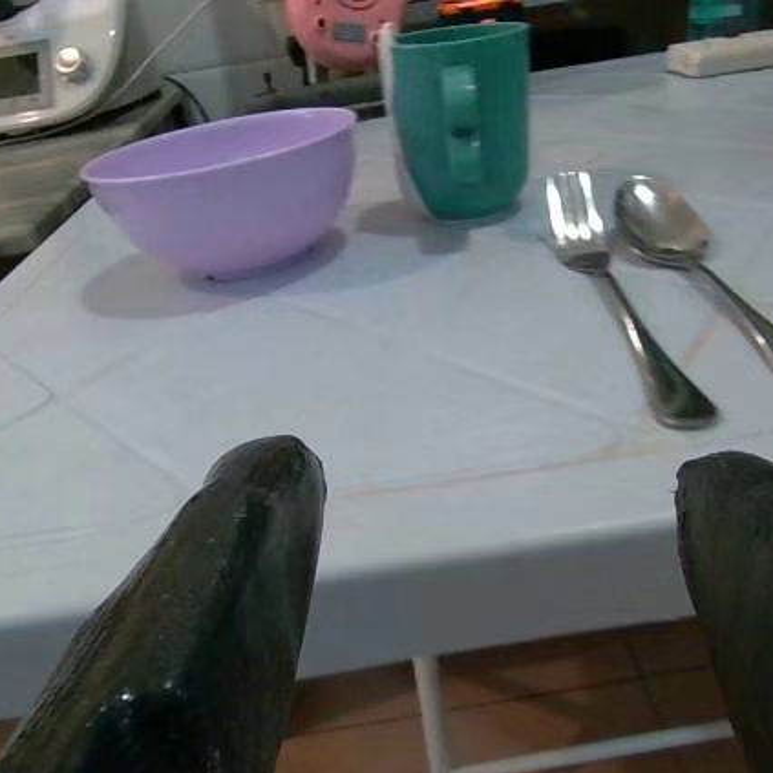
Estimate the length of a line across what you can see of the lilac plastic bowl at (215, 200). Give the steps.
Physical span ≈ 12.0 cm
Endpoints: (118, 223), (354, 169)
Span in pixels = √((354 − 118)² + (223 − 169)²) = 242 px
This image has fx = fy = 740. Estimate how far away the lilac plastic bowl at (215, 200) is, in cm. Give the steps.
Distance = focal length × physical span / span in pixels = 740 × 12.0 / 242 = 36.7 cm
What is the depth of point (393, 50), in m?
0.37
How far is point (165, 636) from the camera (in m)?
0.06
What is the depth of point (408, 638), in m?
0.21
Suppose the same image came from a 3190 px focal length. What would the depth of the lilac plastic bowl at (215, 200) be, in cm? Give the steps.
Distance = focal length × physical span / span in pixels = 3190 × 12.0 / 242 = 158.2 cm
